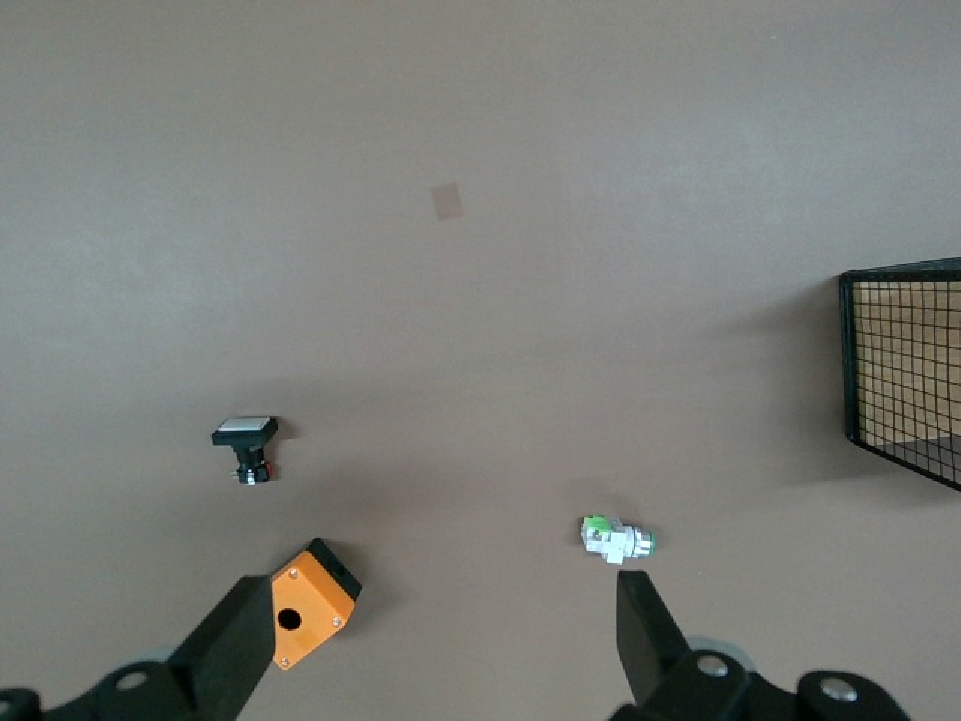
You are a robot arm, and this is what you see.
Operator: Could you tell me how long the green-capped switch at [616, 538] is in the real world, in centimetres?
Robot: 6.8cm.
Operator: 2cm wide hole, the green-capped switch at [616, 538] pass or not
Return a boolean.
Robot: False
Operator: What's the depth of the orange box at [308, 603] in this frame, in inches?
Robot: 20.2in.
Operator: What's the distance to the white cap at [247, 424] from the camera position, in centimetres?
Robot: 54.1cm.
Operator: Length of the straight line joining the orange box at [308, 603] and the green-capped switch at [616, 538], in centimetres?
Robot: 28.1cm.
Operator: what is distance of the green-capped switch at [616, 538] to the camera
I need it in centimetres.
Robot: 52.9cm.
